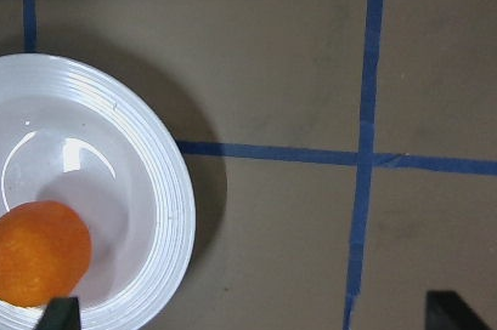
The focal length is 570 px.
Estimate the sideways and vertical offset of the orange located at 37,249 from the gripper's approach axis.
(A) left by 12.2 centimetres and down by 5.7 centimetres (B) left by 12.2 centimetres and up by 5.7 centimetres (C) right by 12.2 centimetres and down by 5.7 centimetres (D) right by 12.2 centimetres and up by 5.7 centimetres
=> (A) left by 12.2 centimetres and down by 5.7 centimetres
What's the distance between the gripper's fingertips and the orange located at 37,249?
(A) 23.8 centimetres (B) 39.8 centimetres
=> (A) 23.8 centimetres
